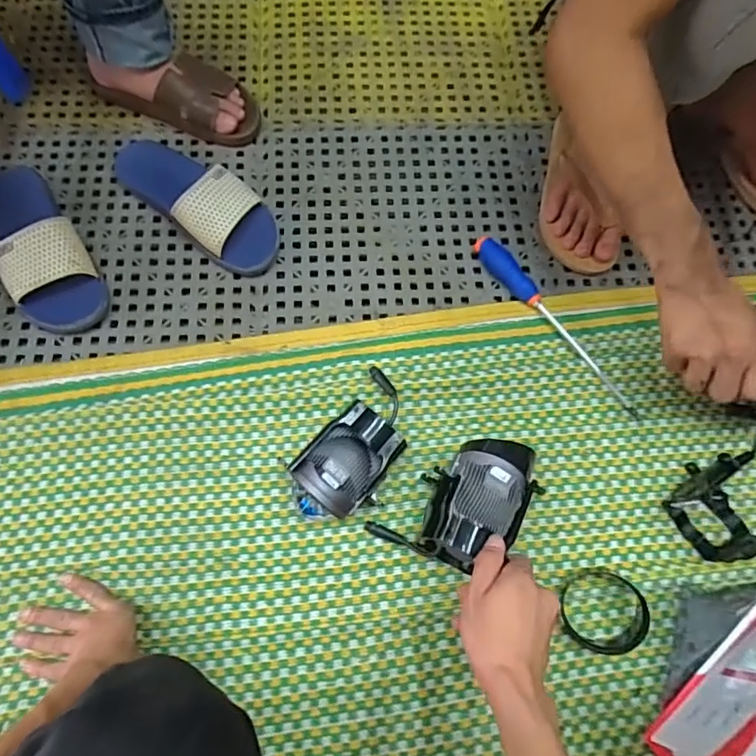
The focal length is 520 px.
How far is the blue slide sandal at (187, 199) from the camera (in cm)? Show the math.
Edges: (128, 143), (274, 260)
Real span ~ 25.1 cm
Span in the image = sqrt((274 - 128)**2 + (260 - 143)**2) = 187 px
Distance = focal length * real span / span in the image = 520 * 25.1 / 187 = 69.8 cm
